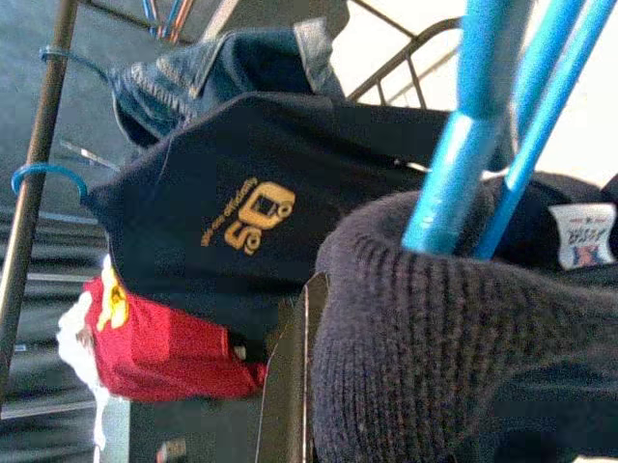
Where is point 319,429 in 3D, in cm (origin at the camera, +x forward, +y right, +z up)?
(6.1, 0.2, -3.2)

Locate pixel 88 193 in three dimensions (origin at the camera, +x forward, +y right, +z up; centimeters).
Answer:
(41.2, -23.2, 3.6)

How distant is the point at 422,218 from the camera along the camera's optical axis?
0.234 ft

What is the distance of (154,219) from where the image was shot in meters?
0.445

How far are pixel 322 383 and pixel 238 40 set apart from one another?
40.5 centimetres

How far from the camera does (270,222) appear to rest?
0.471 metres

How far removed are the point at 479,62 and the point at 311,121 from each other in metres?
0.330

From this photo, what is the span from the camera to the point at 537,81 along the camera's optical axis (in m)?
0.094

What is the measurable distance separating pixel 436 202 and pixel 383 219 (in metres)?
0.010

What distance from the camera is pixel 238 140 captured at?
0.397 meters

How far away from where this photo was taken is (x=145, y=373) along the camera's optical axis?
1344 millimetres

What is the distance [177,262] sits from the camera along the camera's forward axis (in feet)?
1.602

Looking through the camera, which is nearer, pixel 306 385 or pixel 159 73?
pixel 306 385

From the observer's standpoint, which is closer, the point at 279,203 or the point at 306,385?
the point at 306,385

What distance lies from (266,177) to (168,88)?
150 millimetres

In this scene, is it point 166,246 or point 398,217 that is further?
point 166,246

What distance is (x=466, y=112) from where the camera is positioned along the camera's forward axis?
0.261 feet

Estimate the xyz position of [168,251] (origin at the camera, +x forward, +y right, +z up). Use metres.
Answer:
(0.477, -0.171, -0.029)

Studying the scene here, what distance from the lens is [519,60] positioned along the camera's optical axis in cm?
7.4

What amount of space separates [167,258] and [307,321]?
1.446 ft
